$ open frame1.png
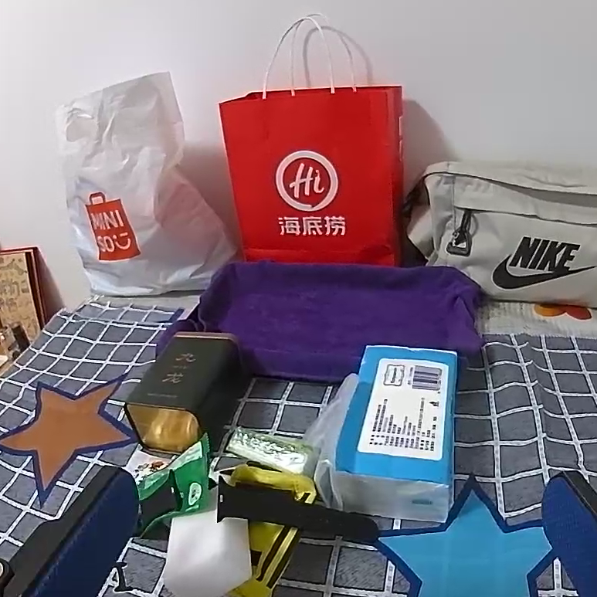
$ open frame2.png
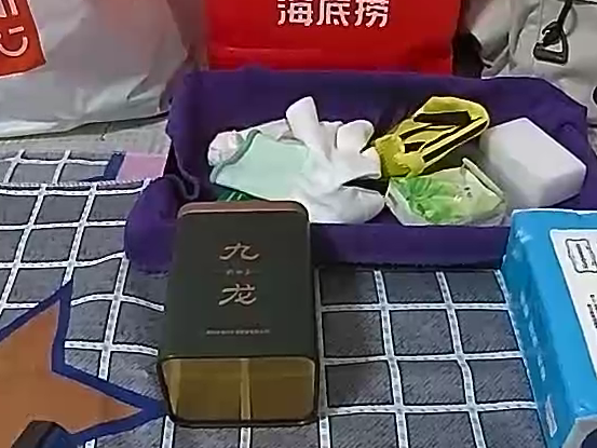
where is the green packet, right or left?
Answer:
right
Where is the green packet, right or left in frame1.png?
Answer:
left
